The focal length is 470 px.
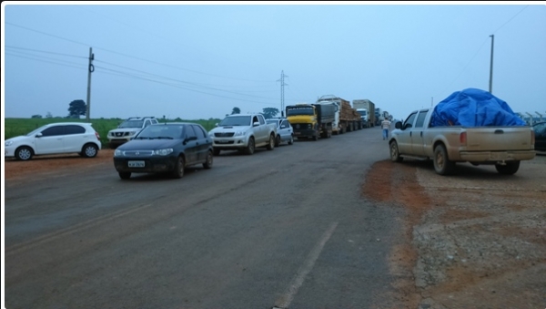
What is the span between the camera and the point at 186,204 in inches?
348

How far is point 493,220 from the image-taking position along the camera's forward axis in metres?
7.25

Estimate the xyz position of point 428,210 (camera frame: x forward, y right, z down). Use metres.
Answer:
(8.12, 2.66, 0.95)

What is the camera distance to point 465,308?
13.6ft

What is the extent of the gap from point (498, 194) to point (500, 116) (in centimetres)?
345

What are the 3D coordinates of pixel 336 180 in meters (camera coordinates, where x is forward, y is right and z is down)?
(12.03, 1.61, 0.65)

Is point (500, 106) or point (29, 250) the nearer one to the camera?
point (29, 250)

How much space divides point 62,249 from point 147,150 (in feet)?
21.1

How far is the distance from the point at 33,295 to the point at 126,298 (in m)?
0.92

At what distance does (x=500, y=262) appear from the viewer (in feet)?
17.4

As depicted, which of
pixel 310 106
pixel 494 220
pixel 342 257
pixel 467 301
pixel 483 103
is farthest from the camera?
pixel 310 106

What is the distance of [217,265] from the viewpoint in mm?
5316

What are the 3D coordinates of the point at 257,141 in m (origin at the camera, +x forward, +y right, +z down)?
(22.12, -0.74, -0.60)

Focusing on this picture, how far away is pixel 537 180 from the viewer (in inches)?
453

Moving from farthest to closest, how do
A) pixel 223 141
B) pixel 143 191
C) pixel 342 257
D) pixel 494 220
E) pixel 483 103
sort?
pixel 223 141 > pixel 483 103 > pixel 143 191 > pixel 494 220 > pixel 342 257

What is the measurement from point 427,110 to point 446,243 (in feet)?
27.4

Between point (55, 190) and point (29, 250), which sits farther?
point (55, 190)

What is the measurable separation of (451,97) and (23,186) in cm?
1185

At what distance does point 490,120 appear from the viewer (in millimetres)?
12086

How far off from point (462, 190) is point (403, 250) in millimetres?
4847

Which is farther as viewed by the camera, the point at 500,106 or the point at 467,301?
the point at 500,106

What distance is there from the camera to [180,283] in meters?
4.78

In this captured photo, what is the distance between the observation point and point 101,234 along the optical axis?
6.67 meters
